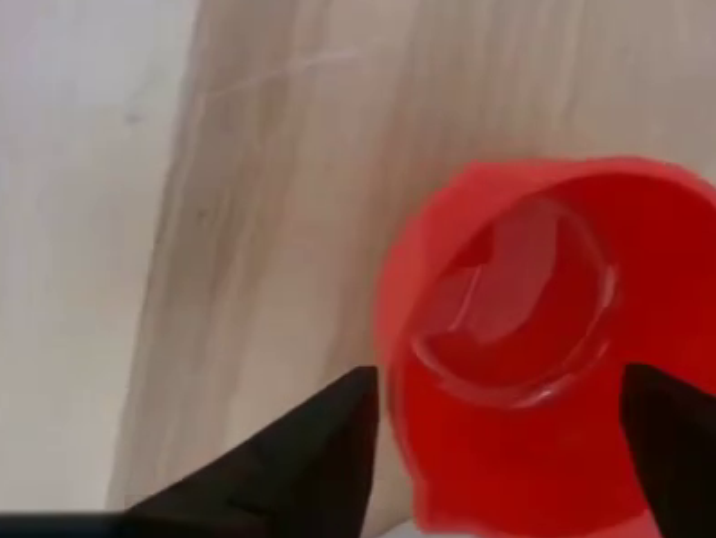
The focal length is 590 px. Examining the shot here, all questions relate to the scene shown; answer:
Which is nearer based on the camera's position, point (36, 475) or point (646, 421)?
point (646, 421)

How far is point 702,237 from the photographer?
11.6 centimetres

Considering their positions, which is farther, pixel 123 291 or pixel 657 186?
pixel 123 291

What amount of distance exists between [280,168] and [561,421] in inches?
3.83

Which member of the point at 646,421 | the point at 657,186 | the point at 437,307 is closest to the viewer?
the point at 646,421

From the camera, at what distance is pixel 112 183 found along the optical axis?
14.4cm

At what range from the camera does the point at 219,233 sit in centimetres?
14.9

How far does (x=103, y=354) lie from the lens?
0.155m

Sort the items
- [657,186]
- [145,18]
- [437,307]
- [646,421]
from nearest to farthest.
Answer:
[646,421] < [657,186] < [145,18] < [437,307]

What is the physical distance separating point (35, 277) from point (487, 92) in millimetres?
117

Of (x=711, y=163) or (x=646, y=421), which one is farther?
(x=711, y=163)

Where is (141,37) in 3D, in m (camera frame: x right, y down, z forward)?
(-0.046, -0.050, 0.136)

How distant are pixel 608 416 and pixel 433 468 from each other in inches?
2.14

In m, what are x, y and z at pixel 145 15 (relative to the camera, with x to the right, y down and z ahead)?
(-0.045, -0.054, 0.135)

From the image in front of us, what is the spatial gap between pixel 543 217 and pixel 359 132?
0.173 ft

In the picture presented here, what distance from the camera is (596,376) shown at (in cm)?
15.3

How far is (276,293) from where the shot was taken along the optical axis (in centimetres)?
15.5

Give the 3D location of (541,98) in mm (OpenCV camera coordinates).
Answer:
(48, -44, 148)

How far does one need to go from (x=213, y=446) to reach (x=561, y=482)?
0.306 feet

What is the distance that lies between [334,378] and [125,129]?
0.261ft

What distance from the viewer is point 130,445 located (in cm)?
16.3

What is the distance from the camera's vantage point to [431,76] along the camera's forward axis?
0.472 ft

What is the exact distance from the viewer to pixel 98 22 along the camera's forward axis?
134mm
